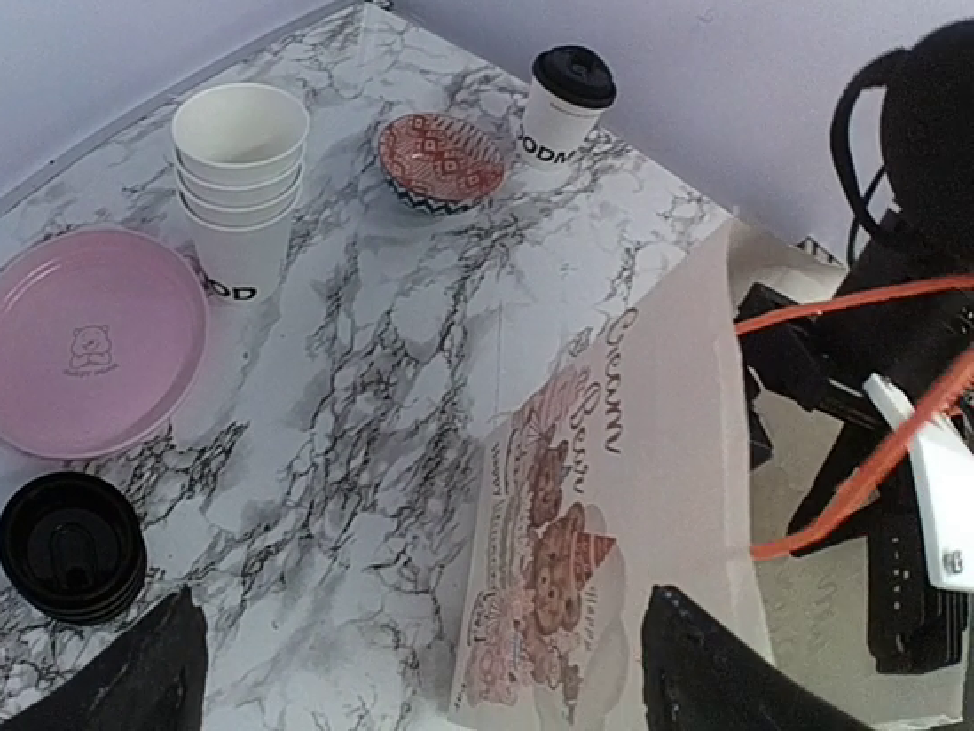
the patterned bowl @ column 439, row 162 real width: 11.3 cm
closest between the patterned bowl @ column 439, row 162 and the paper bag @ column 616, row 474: the paper bag
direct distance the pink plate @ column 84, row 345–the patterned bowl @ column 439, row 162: 36.8 cm
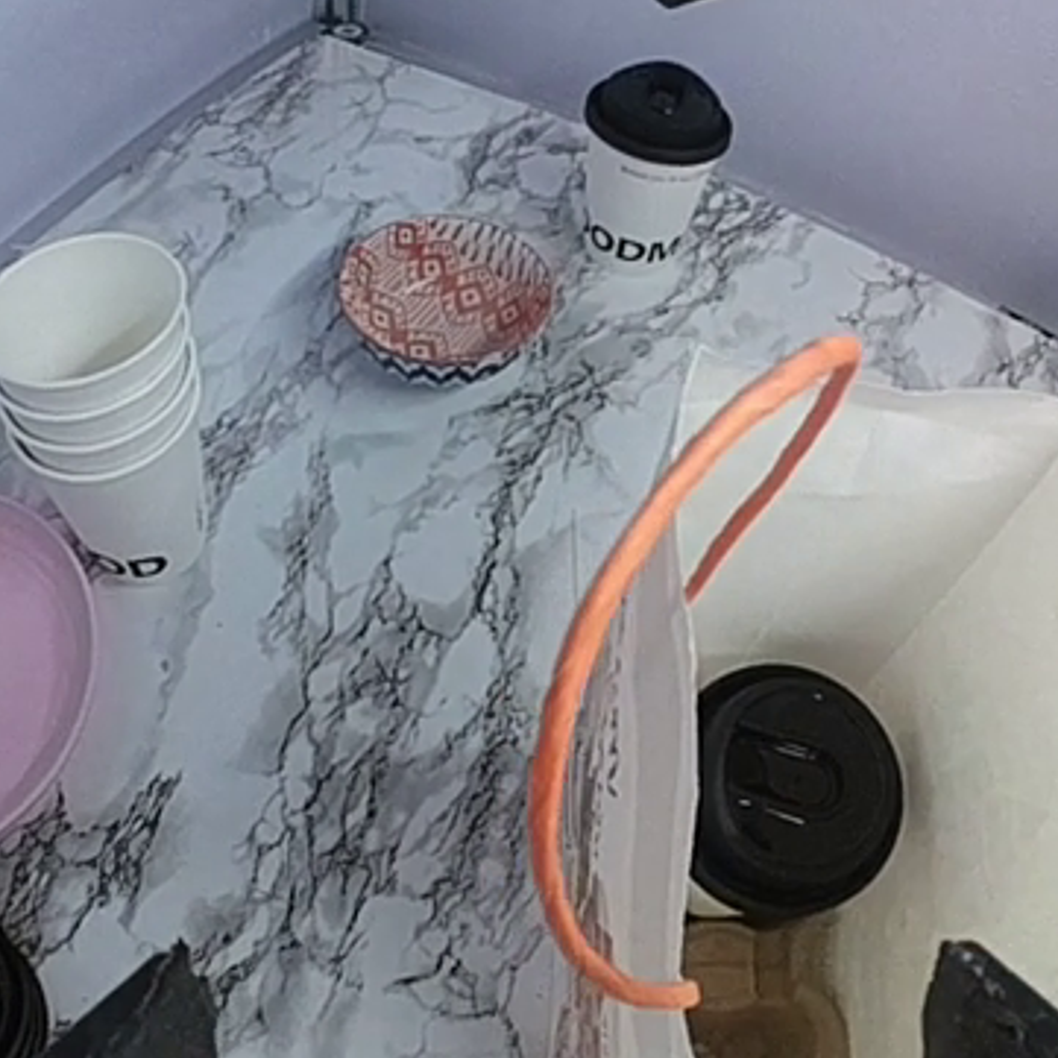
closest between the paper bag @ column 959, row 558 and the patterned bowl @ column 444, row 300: the paper bag
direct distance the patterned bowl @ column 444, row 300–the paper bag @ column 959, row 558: 37.3 cm
